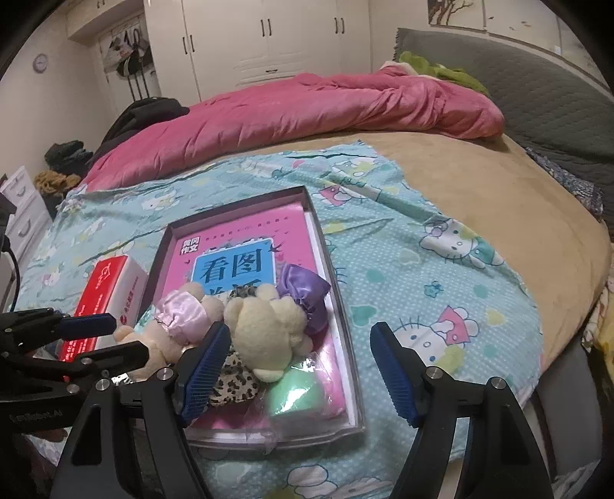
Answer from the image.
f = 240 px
Pick the farther one: the surface at 333,87 or the surface at 147,89. Answer in a sentence.
=> My answer is the surface at 147,89.
Pick the farther one: the surface at 369,227 or the surface at 325,347. Answer in a sentence.
=> My answer is the surface at 369,227.
Pick the farther one: the surface at 110,242 or the surface at 228,460. Answer in a sentence.
=> My answer is the surface at 110,242.
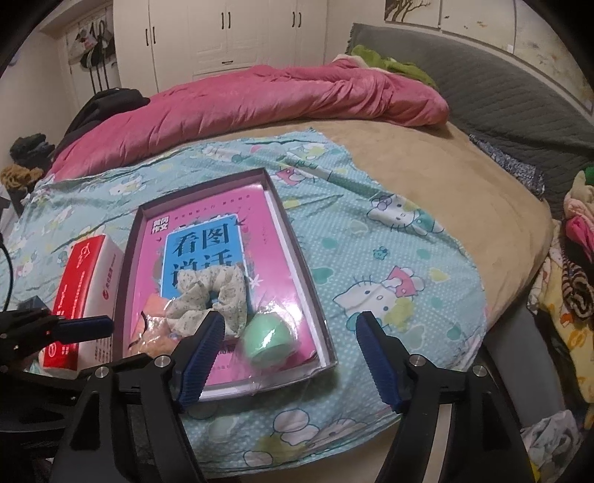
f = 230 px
Pick the farther one: the surface at 297,60 or the surface at 442,294. Answer in a sentence.
=> My answer is the surface at 297,60.
Pick the farther one: the surface at 167,177 or the surface at 198,278. Answer in a sentence.
=> My answer is the surface at 167,177.
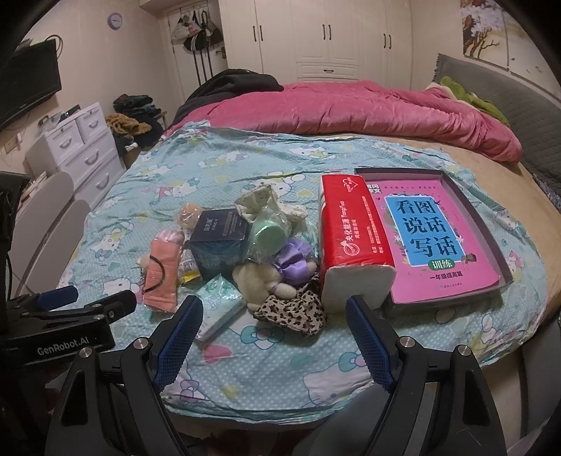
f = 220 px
Pick the farther one: the surface at 386,84 or the surface at 315,209. Answer in a sentence.
=> My answer is the surface at 386,84.
Pick the farther one: the surface at 317,389 or the surface at 196,174. Answer in a sentence.
=> My answer is the surface at 196,174.
